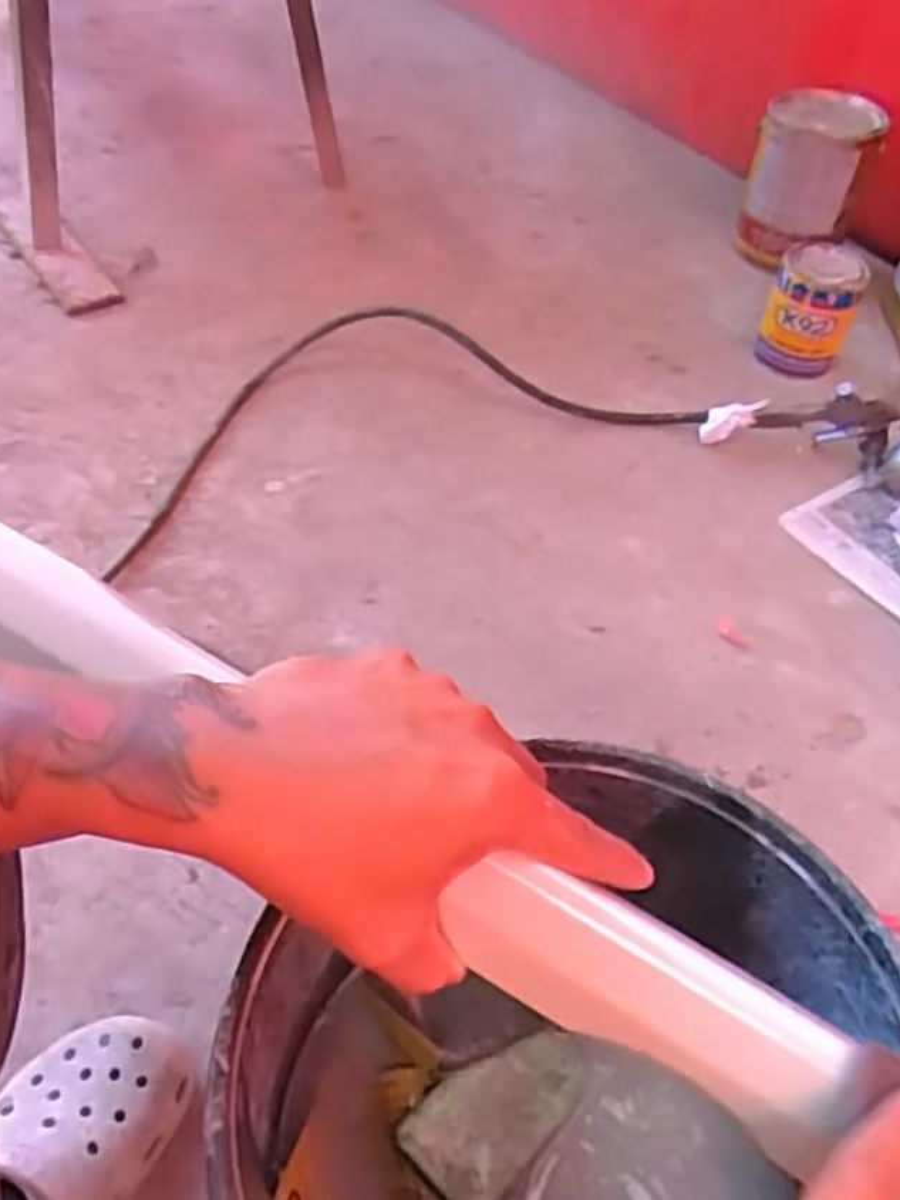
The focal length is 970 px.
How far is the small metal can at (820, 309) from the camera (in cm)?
124.3
